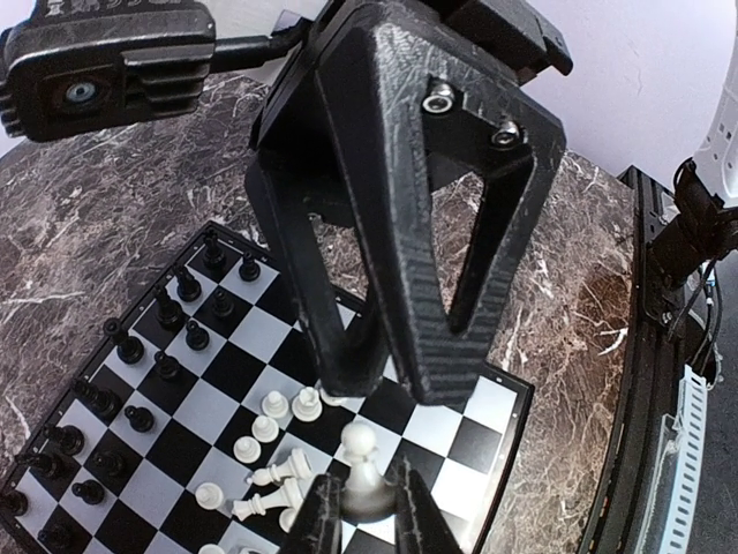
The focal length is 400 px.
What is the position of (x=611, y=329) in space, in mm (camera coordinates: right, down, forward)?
(240, 48, 323)

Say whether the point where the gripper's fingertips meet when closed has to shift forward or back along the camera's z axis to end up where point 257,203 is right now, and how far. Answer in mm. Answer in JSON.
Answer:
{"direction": "forward", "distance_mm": 30}

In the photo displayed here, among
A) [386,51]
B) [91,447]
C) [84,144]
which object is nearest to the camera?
[386,51]

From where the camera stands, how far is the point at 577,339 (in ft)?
1.020

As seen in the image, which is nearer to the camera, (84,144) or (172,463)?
(172,463)

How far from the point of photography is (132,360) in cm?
22.4

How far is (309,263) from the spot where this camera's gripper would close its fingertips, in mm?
64

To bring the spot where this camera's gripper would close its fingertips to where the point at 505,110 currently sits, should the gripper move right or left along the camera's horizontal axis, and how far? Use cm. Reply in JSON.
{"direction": "right", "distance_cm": 3.0}

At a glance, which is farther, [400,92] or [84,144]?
[84,144]

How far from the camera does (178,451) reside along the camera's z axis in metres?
0.203

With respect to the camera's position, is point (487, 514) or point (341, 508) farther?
point (487, 514)

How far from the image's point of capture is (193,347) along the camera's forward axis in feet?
0.784

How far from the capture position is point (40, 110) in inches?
2.60

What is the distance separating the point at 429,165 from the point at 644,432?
31.6 cm

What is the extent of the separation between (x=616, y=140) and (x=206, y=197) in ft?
1.926

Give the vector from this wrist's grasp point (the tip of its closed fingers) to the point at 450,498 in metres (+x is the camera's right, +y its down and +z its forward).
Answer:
(0.053, 0.080, 0.120)

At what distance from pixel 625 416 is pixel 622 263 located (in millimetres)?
182

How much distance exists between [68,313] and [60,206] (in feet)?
0.425

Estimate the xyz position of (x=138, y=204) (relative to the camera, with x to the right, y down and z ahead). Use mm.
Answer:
(-202, -68, 322)

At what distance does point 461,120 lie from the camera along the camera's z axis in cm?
7.8

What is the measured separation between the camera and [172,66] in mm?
75

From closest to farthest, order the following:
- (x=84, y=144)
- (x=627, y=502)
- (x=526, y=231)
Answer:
(x=526, y=231) < (x=627, y=502) < (x=84, y=144)

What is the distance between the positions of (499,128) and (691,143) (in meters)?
0.640

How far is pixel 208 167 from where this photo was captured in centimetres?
35.9

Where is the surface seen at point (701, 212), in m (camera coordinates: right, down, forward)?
(0.334, -0.064, 0.282)

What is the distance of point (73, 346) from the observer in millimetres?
240

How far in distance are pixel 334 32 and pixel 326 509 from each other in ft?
0.333
